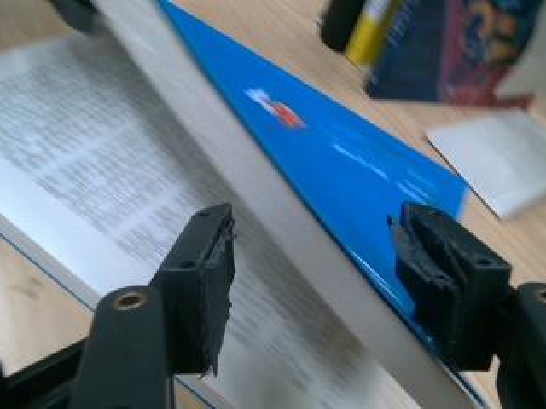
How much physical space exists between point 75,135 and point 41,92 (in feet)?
0.13

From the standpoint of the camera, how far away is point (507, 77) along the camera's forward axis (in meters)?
0.28

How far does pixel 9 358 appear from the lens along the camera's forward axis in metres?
0.14

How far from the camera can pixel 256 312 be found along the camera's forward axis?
0.550ft

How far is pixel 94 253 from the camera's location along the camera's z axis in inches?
6.54

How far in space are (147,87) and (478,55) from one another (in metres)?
0.25

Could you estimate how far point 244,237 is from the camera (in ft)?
0.62

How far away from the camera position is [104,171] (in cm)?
19.4

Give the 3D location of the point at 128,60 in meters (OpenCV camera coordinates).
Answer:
(-0.096, -0.097, 0.251)

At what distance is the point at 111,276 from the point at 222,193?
0.230 feet

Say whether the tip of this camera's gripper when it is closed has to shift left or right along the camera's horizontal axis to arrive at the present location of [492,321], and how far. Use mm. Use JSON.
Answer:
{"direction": "right", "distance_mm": 31}

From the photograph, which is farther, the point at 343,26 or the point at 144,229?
the point at 343,26

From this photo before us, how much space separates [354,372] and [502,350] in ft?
0.34

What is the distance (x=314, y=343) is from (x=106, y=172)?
0.13 metres

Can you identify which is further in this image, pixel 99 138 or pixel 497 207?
pixel 497 207

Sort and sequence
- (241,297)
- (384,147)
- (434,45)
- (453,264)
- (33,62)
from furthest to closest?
(434,45), (33,62), (384,147), (241,297), (453,264)

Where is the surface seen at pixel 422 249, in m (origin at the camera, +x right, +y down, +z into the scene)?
(0.037, 0.011, 0.091)

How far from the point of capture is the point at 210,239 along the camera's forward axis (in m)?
0.08

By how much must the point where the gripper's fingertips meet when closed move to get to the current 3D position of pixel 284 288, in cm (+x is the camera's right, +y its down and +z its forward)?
(-0.7, 3.4, 6.5)

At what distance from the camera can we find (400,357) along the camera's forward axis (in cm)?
8.7

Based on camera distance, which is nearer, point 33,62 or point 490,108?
point 33,62

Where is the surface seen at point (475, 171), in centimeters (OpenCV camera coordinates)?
(14.6, -2.4, 26.2)

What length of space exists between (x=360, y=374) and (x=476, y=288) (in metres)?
0.11

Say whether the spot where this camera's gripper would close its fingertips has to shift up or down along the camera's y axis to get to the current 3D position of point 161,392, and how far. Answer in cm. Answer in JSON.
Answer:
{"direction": "down", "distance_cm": 1.8}

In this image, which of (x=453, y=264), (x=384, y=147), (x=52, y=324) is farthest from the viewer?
(x=384, y=147)

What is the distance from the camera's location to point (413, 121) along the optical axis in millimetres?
285

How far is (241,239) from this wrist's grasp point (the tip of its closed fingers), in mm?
82
